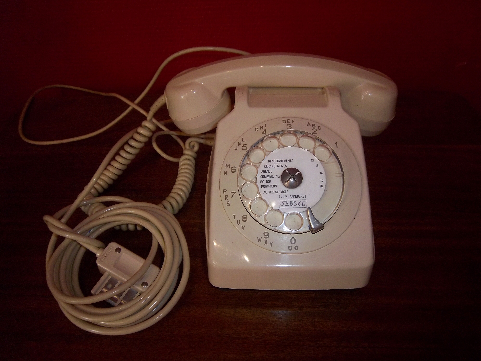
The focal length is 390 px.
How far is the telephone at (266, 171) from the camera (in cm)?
35.1
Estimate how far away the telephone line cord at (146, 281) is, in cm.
38.5
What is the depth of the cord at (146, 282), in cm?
38.5
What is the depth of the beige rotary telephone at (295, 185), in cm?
35.1
